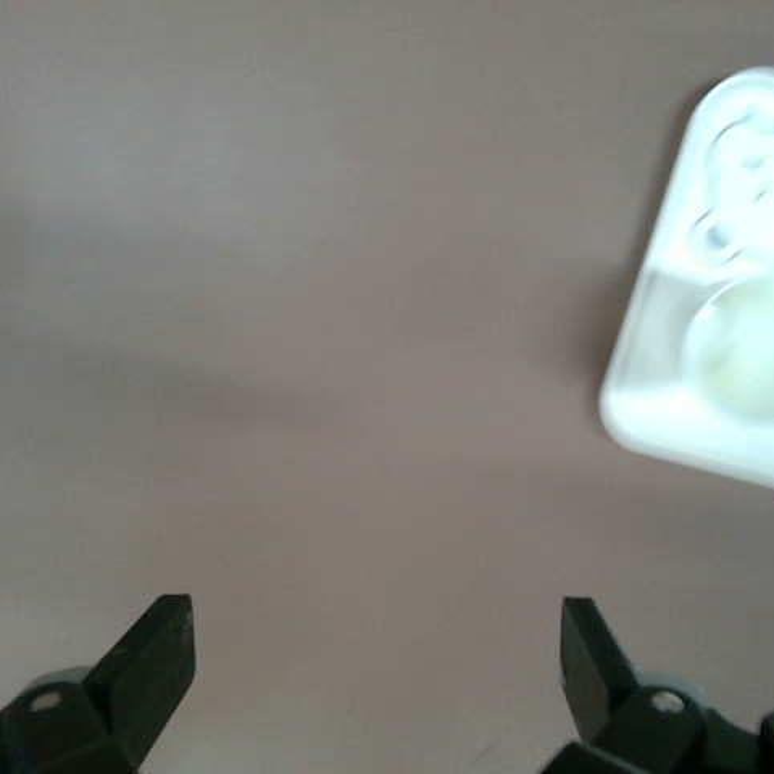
I need to line up with the tray at pixel (768, 366). How far sideways? In centimetres, please. Answer: 22.1 cm to the right
Ignoring left-right and up-down, how far ahead of the fingers along the tool axis is the tray at pixel (768, 366)? In centimetres, please. Answer: ~21.4 cm
